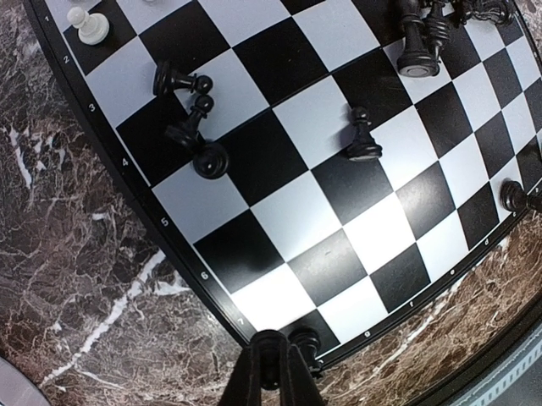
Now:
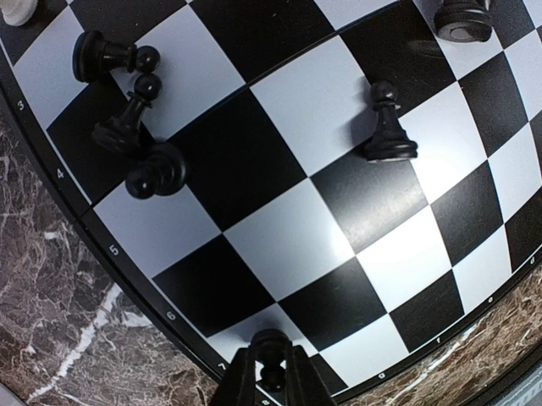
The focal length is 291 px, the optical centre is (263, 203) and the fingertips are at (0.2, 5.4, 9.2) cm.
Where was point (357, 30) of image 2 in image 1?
[344, 71]
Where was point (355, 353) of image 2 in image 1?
[345, 309]
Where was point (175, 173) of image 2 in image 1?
[222, 163]
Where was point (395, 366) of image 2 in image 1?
[378, 325]
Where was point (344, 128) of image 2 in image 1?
[334, 138]
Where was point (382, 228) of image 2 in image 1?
[360, 208]
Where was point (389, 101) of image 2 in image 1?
[363, 120]
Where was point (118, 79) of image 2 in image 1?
[179, 95]
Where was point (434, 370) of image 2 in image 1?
[413, 342]
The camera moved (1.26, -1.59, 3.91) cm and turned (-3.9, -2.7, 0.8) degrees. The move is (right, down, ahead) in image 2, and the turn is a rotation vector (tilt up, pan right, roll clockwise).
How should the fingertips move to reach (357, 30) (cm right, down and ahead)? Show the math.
Same point in image 1: (344, 71)
Lens distortion: too large to triangulate
Depth by eye ~ 7.4 cm
Right of the camera ~ 2.8 cm
Down from the camera ~ -5.2 cm
Offset = (right, down, depth) - fingertips = (2.8, -5.2, 7.4) - (0.2, 5.4, 9.2) = (2.6, -10.6, -1.8) cm
Would closing now pinch that exact spot? no
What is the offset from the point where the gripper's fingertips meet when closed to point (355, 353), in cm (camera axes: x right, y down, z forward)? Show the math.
Same point in image 1: (345, 309)
Lens distortion: too large to triangulate
Depth by eye ~ 10.6 cm
Right of the camera ~ 3.8 cm
Down from the camera ~ 6.2 cm
Offset = (right, down, depth) - fingertips = (3.8, 6.2, 10.6) - (0.2, 5.4, 9.2) = (3.6, 0.8, 1.4) cm
Would closing now pinch that exact spot? maybe
